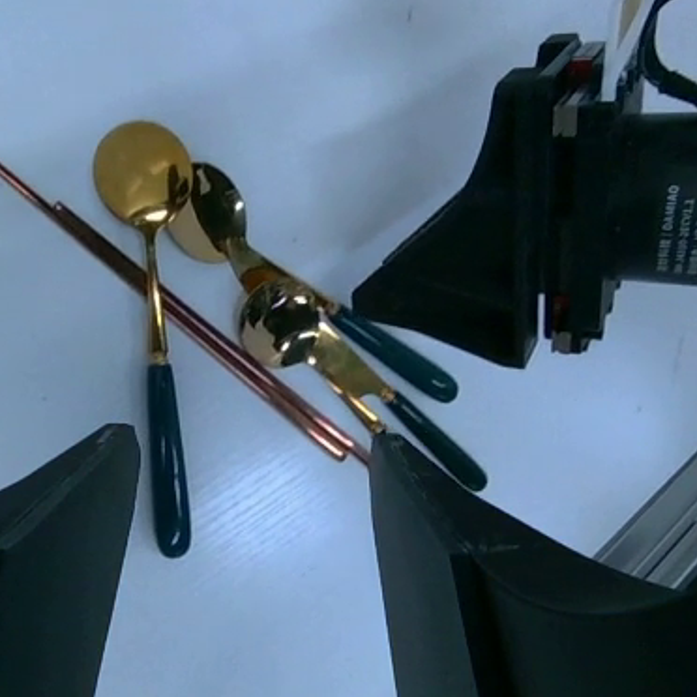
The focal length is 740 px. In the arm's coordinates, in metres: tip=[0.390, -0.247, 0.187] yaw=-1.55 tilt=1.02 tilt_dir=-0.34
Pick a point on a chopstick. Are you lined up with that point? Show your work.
Chopstick: pixel (311, 422)
Going straight down, the gripper lands at: (53, 417)
Offset right in the image ≈ 0.122 m
Offset up in the image ≈ -0.004 m
Image right, in the arm's axes = (cos(yaw), sin(yaw)) = (cos(-1.55), sin(-1.55)) = (0.021, -1.000)
Image up, in the arm's axes = (-sin(yaw), cos(yaw)) = (1.000, 0.021)
Move = offset right × image right + offset up × image up = 0.122 × (0.021, -1.000) + (-0.004) × (1.000, 0.021) = (-0.001, -0.122) m
New position = tip + move = (0.390, -0.247) + (-0.001, -0.122) = (0.389, -0.369) m
Length of the move = √((-0.001)² + (-0.122)²) = 0.122 m
Lined up (within 0.02 m)? 0.122 ≥ 0.02, so no
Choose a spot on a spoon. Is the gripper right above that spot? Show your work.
Spoon: pixel (141, 160)
Going straight down, the gripper lands at: (53, 417)
Offset right in the image ≈ 0.032 m
Offset up in the image ≈ 0.107 m
Image right, in the arm's axes = (cos(yaw), sin(yaw)) = (cos(-1.55), sin(-1.55)) = (0.021, -1.000)
Image up, in the arm's axes = (-sin(yaw), cos(yaw)) = (1.000, 0.021)
Move = offset right × image right + offset up × image up = 0.032 × (0.021, -1.000) + 0.107 × (1.000, 0.021) = (0.108, -0.030) m
New position = tip + move = (0.390, -0.247) + (0.108, -0.030) = (0.498, -0.277) m
Length of the move = √(0.108² + (-0.030)²) = 0.112 m
Lined up (within 0.02 m)? 0.112 ≥ 0.02, so no
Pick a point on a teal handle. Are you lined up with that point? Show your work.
Teal handle: pixel (424, 375)
Going straight down, the gripper lands at: (53, 417)
Offset right in the image ≈ 0.187 m
Offset up in the image ≈ 0.019 m
Image right, in the arm's axes = (cos(yaw), sin(yaw)) = (cos(-1.55), sin(-1.55)) = (0.021, -1.000)
Image up, in the arm's axes = (-sin(yaw), cos(yaw)) = (1.000, 0.021)
Move = offset right × image right + offset up × image up = 0.187 × (0.021, -1.000) + 0.019 × (1.000, 0.021) = (0.023, -0.187) m
New position = tip + move = (0.390, -0.247) + (0.023, -0.187) = (0.413, -0.434) m
Length of the move = √(0.023² + (-0.187)²) = 0.188 m
Lined up (within 0.02 m)? 0.188 ≥ 0.02, so no
